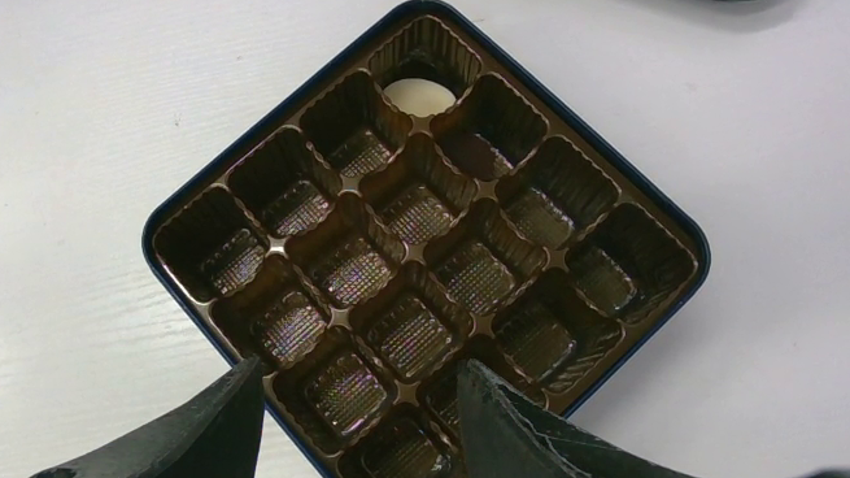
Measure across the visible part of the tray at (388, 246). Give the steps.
Real span ≈ 18.3 cm
Opposite edges: (278, 108), (566, 414)
Span in the image = sqrt((566 - 278)^2 + (414 - 108)^2) = 420 px
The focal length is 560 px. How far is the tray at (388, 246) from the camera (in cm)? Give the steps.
Distance = focal length * real span / span in the image = 560 * 18.3 / 420 = 24.4 cm
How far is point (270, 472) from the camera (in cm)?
27.8
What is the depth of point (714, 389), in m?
0.271
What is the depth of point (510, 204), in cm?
28.7
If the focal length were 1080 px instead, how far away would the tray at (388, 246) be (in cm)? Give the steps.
Distance = focal length * real span / span in the image = 1080 * 18.3 / 420 = 47.1 cm
